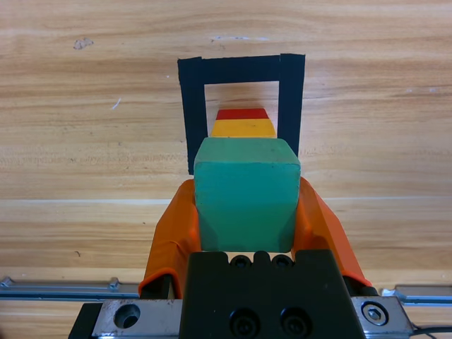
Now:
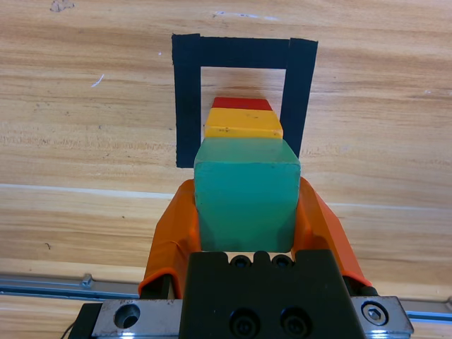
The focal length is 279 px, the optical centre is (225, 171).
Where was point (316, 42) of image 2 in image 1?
[304, 55]
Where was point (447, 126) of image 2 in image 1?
[431, 120]
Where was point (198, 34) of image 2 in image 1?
[200, 57]
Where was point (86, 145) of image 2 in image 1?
[108, 161]
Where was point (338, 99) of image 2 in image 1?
[328, 103]
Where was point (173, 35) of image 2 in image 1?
[178, 60]
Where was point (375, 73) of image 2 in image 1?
[359, 77]
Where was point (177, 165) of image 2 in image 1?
[189, 173]
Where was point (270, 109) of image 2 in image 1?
[266, 117]
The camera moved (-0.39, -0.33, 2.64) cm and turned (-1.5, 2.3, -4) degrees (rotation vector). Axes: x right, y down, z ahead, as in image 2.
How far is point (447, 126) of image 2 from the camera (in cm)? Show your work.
Match in image 1: (431, 120)
Lens distortion: small
Corrected for the turn = (431, 120) rotated by (1.5, -2.3, 4) degrees = (418, 128)
Parallax in x = 418 - 447 = -29 px
Pixels from centre = 418 - 225 = 193 px
Depth = (focal length * move right - pixels from centre * move ahead) / parallax = (279 * (-0.39) - 193 * 2.64) / (-29) = (-108.81 - 509.52) / (-29) = -618.33 / (-29) = 21.3 cm
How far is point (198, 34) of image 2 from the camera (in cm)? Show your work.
Match in image 1: (200, 57)
Lens distortion: small
Corrected for the turn = (200, 57) rotated by (1.5, -2.3, 4) degrees = (197, 46)
Parallax in y = 46 - 34 = 12 px
Pixels from centre = 46 - 171 = -125 px
Depth = (focal length * move down - pixels from centre * move ahead) / parallax = (279 * (-0.33) - (-125) * 2.64) / 12 = (-92.07 - (-330)) / 12 = 237.93 / 12 = 19.8 cm
